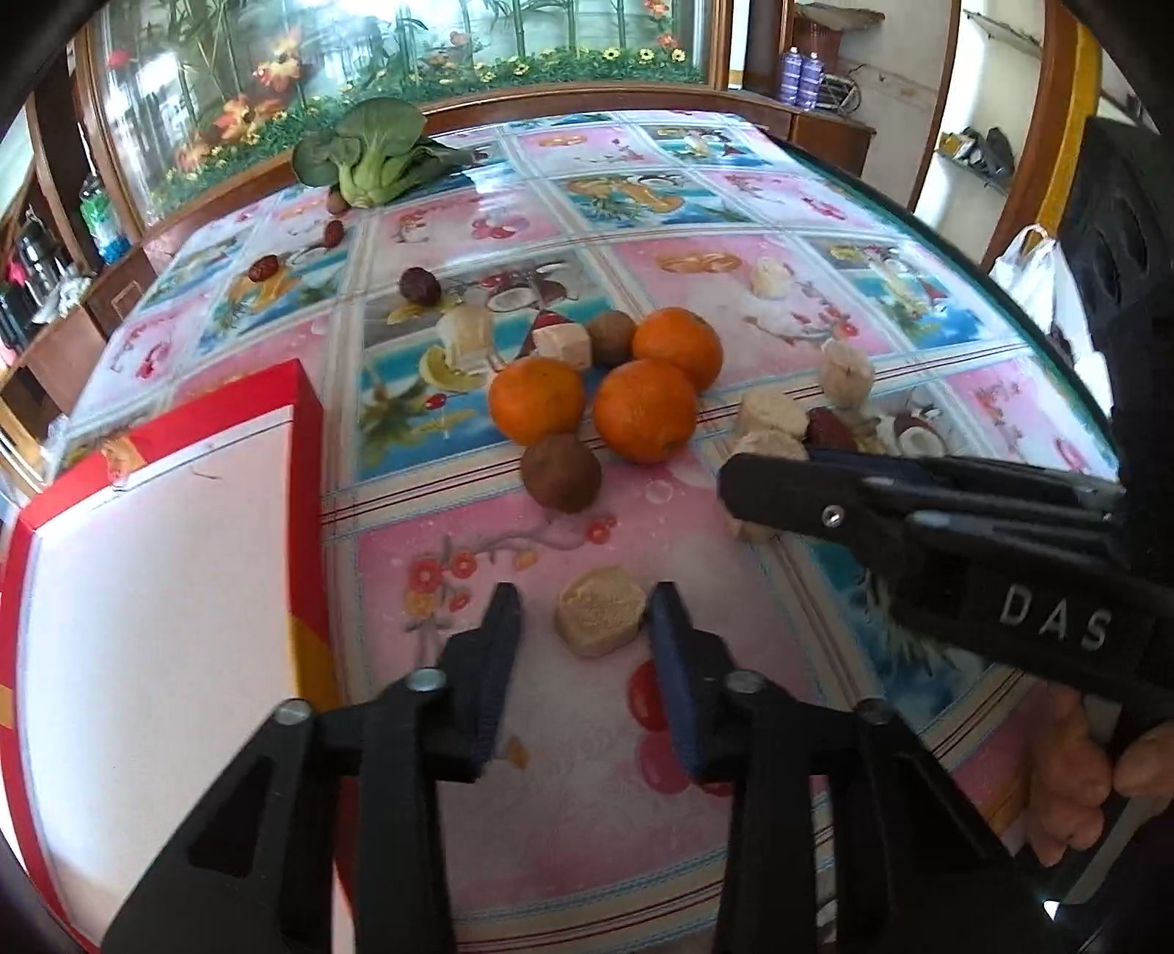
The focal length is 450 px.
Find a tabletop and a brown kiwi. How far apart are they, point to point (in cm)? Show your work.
Tabletop: at (734, 221), depth ≈ 27.2 cm
Brown kiwi: at (560, 471), depth ≈ 13.2 cm
Offset across the image ≈ 21.8 cm
Depth offset = 27.2 - 13.2 = 14.0 cm
Total distance = sqrt(offset across the image^2 + depth offset^2) = sqrt(21.8^2 + 14.0^2) = 25.9 cm
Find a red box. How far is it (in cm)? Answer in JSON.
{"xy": [304, 412], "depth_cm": 14.7}
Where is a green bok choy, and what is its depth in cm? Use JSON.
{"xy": [374, 158], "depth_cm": 27.6}
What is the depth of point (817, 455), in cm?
12.9
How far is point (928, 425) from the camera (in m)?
0.165
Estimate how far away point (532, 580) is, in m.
0.133
